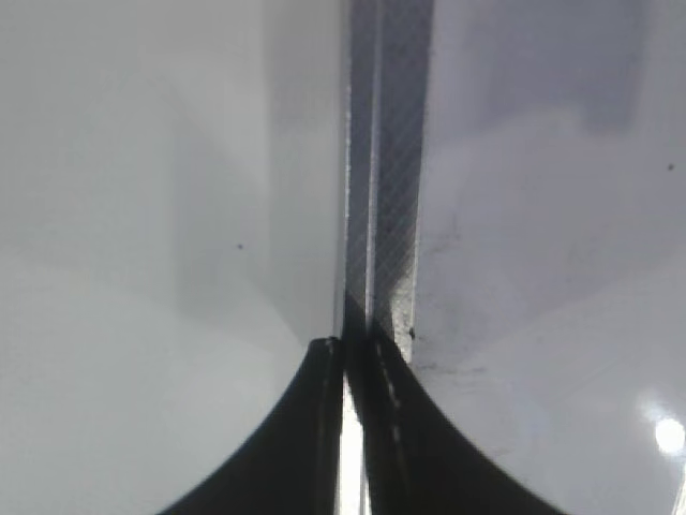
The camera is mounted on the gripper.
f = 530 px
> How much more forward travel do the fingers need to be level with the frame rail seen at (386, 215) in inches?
0.4 in
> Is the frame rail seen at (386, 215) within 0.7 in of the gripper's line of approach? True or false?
false
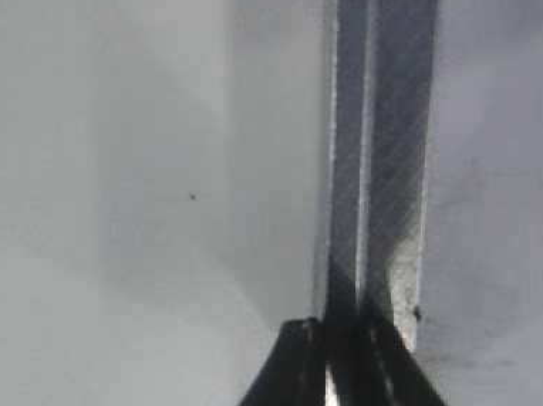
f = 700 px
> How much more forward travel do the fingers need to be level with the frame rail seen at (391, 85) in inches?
0.4 in
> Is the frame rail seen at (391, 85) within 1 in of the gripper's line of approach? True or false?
false
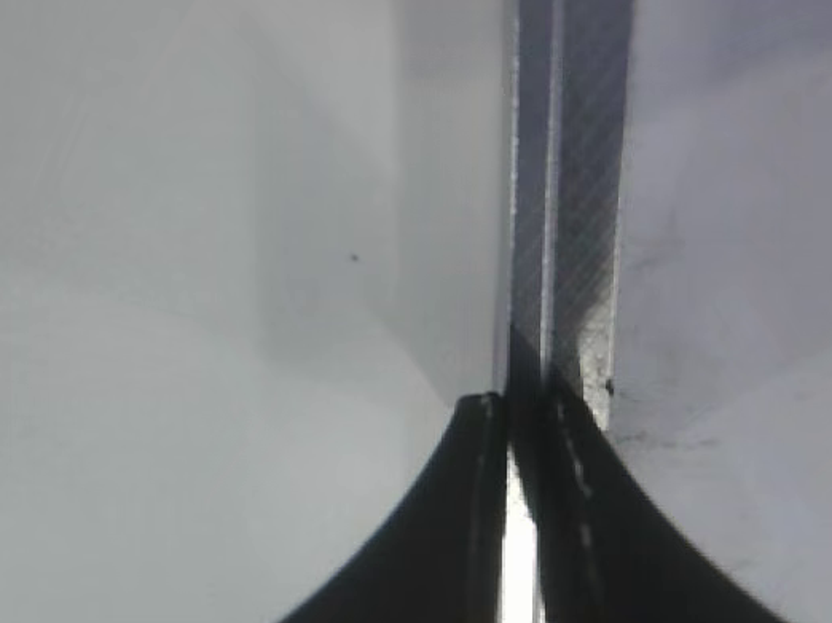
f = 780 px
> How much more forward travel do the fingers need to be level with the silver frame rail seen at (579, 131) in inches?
0.4 in
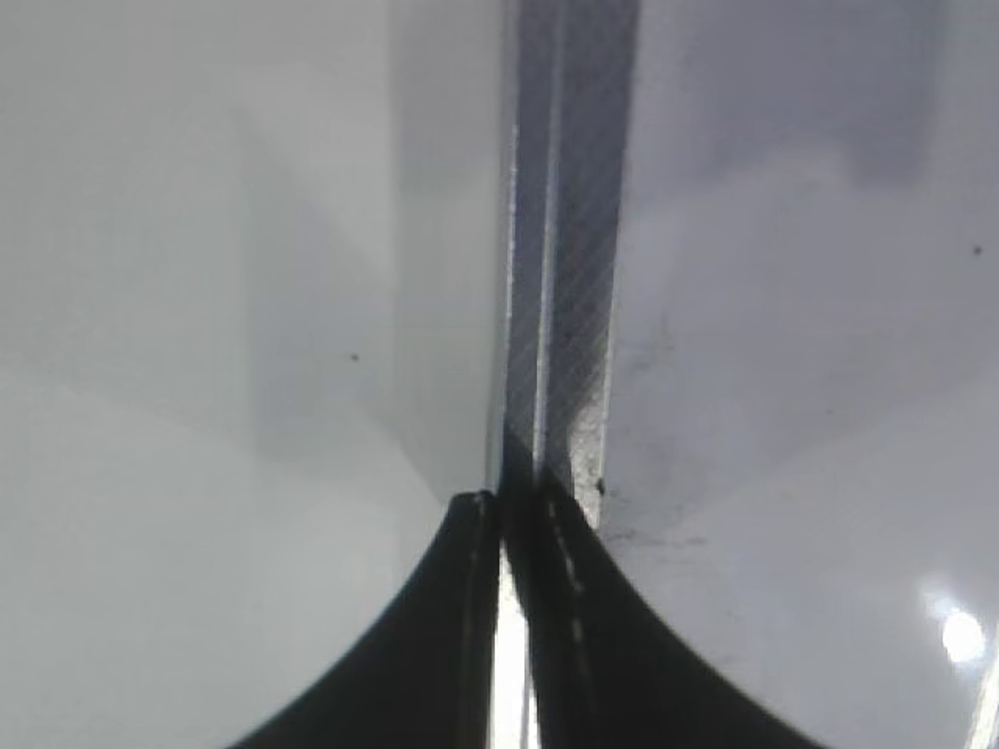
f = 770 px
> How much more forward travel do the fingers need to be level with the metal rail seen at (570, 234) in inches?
0.3 in
